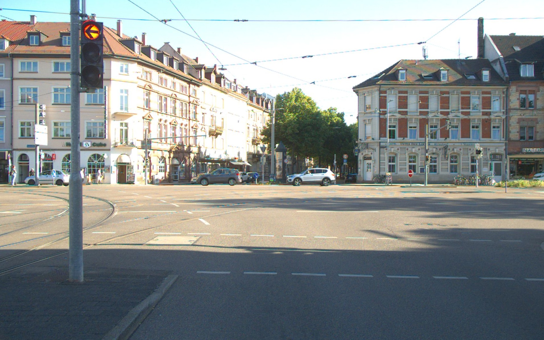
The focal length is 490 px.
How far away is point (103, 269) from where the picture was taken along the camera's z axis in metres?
6.97

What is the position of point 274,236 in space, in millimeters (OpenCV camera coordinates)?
(64, 1374, 10595)

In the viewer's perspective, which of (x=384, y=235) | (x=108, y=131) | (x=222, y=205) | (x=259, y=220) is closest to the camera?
(x=384, y=235)

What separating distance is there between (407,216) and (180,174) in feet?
189

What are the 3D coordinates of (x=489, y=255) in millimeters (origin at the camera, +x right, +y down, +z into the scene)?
(3997, 1491, 8917)

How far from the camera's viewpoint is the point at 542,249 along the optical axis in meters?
9.56

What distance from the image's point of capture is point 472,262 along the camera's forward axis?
8.13m

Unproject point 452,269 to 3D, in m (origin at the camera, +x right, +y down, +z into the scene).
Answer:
(2.78, 1.47, 7.49)

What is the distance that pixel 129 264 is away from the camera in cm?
731

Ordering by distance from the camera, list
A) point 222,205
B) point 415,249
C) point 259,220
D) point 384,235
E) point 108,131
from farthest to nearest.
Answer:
point 108,131 → point 222,205 → point 259,220 → point 384,235 → point 415,249

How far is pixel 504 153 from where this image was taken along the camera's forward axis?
2277 inches

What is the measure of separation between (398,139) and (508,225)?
45504 mm

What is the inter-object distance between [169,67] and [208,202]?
52546 millimetres

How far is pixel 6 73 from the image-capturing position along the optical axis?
57.3m

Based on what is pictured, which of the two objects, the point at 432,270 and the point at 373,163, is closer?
the point at 432,270

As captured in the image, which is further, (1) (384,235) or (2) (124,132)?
(2) (124,132)

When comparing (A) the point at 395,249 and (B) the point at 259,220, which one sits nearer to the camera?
(A) the point at 395,249

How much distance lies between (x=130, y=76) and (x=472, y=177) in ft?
134

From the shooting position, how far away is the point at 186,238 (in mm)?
10015

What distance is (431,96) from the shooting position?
5800cm

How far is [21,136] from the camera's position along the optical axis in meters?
57.5

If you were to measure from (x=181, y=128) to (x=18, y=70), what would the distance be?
22.3 metres

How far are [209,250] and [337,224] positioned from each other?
17.3ft
